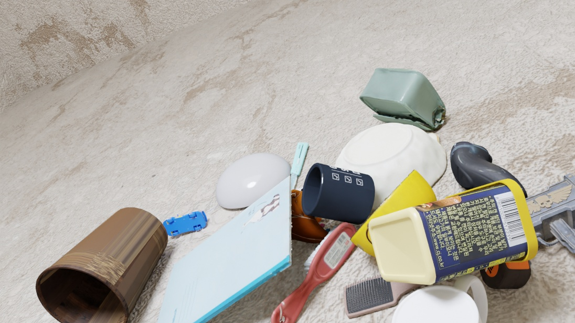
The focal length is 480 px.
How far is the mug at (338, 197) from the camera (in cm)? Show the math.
Edges: (303, 186), (374, 203)
Physical span across the view ~ 10.0 cm
Span in pixels = sqrt((374 - 303)**2 + (203 - 186)**2) = 73 px
Depth = focal length * physical span / span in pixels = 480 * 10.0 / 73 = 65.8 cm
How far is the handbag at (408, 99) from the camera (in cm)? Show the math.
Edges: (361, 93), (445, 111)
Physical span across the view ~ 14.7 cm
Span in pixels = sqrt((445 - 361)**2 + (111 - 93)**2) = 86 px
Depth = focal length * physical span / span in pixels = 480 * 14.7 / 86 = 82.0 cm
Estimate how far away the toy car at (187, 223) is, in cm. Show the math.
Edges: (165, 229), (207, 218)
Physical span across the view ~ 7.7 cm
Span in pixels = sqrt((207 - 165)**2 + (229 - 218)**2) = 43 px
Depth = focal length * physical span / span in pixels = 480 * 7.7 / 43 = 86.0 cm
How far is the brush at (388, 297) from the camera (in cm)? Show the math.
Edges: (345, 308), (422, 286)
Physical span across the view ~ 9.4 cm
Span in pixels = sqrt((422 - 345)**2 + (308 - 286)**2) = 80 px
Depth = focal length * physical span / span in pixels = 480 * 9.4 / 80 = 56.4 cm
